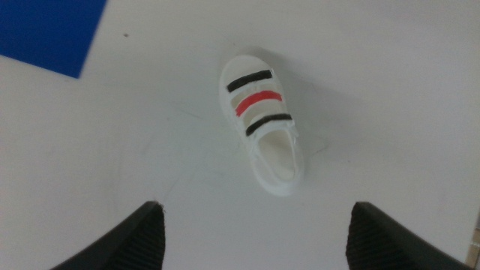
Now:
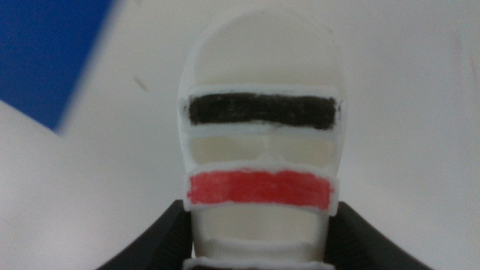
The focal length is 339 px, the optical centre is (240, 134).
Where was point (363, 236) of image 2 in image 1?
on the gripper
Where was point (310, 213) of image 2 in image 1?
moved
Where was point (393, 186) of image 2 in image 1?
[304, 62]
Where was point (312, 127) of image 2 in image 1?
moved
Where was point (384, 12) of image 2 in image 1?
out of view
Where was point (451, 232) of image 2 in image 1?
[360, 83]
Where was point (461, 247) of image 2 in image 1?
[373, 92]
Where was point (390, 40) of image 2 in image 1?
out of view
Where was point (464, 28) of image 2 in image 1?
out of view
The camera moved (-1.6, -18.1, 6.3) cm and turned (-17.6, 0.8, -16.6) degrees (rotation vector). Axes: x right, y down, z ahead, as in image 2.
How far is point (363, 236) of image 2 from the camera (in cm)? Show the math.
Same point in image 1: it moves with the camera, so can't triangulate
Estimated depth ≈ 9.0 cm
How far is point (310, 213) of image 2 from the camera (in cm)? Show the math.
Same point in image 1: it moved, so can't triangulate
Estimated depth ≈ 10.0 cm
